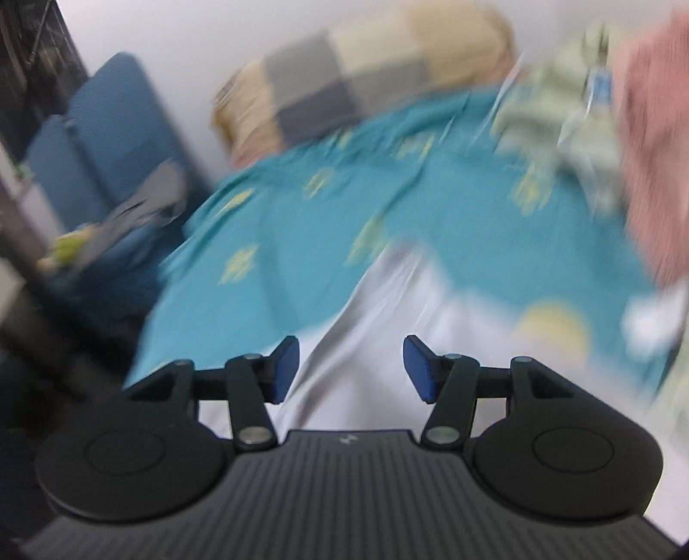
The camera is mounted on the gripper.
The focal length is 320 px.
Query: Distance of the surface at x=292, y=229 from the lens?
(A) 16 inches
(B) 11 inches
Result: (A) 16 inches
Query: which is deeper the surface at x=326, y=64 or the surface at x=514, y=95
(A) the surface at x=326, y=64
(B) the surface at x=514, y=95
Result: (A) the surface at x=326, y=64
Query: At what distance from the camera does the surface at x=235, y=214 appear?
(A) 10 inches
(B) 20 inches
Result: (B) 20 inches
Query: Measure the straight-line distance from the surface at x=292, y=229 to the surface at x=326, y=64.
(A) 27 inches
(B) 17 inches
(C) 11 inches
Result: (B) 17 inches
Query: In three-dimensional space, how far apart are the surface at x=235, y=214 and the surface at x=136, y=181?
(A) 7 inches
(B) 30 inches
(C) 15 inches
Result: (B) 30 inches
Query: What depth does the camera see the surface at x=136, y=181 at?
(A) 25 inches
(B) 38 inches
(C) 17 inches
(D) 11 inches
Result: (B) 38 inches
Query: The surface at x=608, y=355 closer than the surface at x=554, y=233?
(A) Yes
(B) No
Result: (A) Yes
Query: how far the surface at x=514, y=95 from the surface at x=608, y=355
(A) 30 inches
(B) 15 inches
(C) 7 inches
(D) 3 inches
Result: (B) 15 inches
